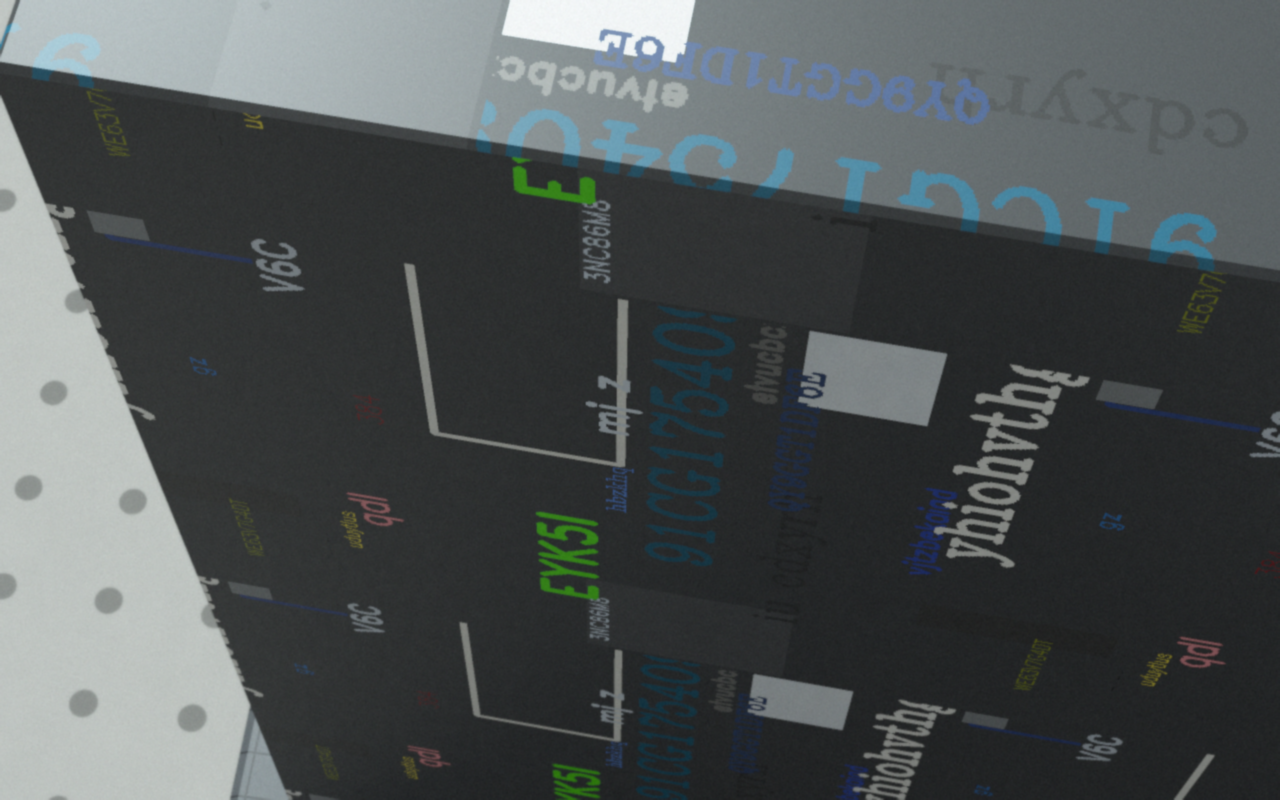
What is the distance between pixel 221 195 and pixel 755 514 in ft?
0.265

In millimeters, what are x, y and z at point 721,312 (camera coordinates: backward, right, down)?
(-250, 8, -9)

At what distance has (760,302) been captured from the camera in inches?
9.70

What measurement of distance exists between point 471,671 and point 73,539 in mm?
1027

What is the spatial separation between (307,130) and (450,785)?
0.696 ft

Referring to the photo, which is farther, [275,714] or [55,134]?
[275,714]

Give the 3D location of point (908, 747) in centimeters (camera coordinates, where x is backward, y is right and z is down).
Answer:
(-36.2, 3.9, 5.1)

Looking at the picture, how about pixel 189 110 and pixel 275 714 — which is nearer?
pixel 189 110

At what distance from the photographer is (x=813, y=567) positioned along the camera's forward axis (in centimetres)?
30.6

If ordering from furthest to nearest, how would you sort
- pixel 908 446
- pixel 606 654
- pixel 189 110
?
pixel 606 654
pixel 908 446
pixel 189 110

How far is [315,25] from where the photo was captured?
0.770ft

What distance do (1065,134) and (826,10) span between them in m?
0.026

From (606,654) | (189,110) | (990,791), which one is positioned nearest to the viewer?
(189,110)

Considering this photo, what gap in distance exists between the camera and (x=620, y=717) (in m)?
0.373

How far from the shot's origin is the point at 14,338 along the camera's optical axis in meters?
1.405

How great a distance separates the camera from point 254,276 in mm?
262

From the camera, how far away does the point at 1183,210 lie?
0.227 metres

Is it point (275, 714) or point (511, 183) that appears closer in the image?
point (511, 183)

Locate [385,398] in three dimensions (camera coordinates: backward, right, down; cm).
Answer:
(-28.4, -2.9, 0.0)

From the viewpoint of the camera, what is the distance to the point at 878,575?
0.305 m

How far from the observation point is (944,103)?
0.761ft

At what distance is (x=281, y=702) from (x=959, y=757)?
0.111 meters
